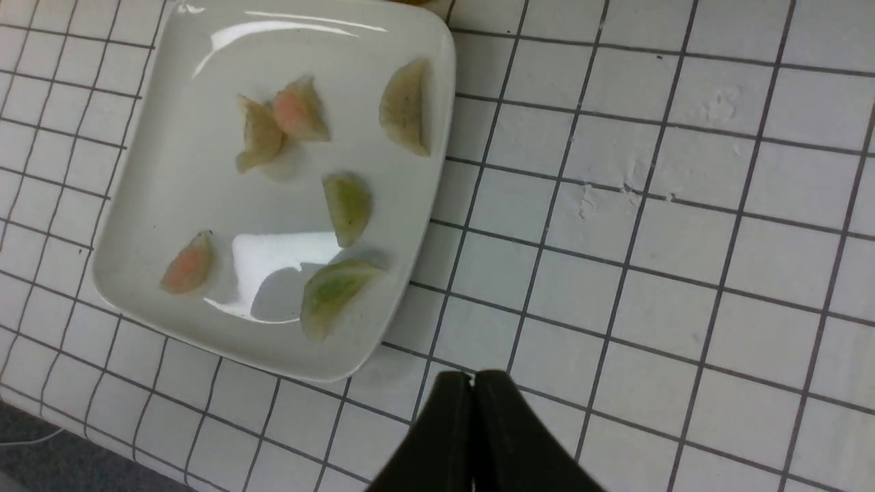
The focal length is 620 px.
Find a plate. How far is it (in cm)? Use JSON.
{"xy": [241, 46], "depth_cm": 44.1}
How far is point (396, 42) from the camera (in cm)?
39.4
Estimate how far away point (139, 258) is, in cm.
44.6
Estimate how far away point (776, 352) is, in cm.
30.4
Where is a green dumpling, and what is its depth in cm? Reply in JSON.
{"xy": [338, 281], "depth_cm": 37.0}
